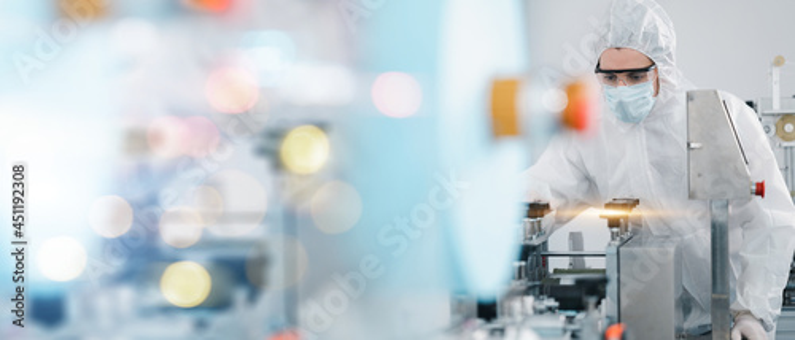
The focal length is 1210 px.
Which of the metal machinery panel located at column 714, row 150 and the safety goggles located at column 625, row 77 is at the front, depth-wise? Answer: metal machinery panel
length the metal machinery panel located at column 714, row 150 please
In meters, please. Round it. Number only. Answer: 0.25
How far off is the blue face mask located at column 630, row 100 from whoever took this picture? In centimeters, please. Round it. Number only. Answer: 319
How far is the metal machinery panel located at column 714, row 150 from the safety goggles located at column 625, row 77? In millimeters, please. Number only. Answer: 514
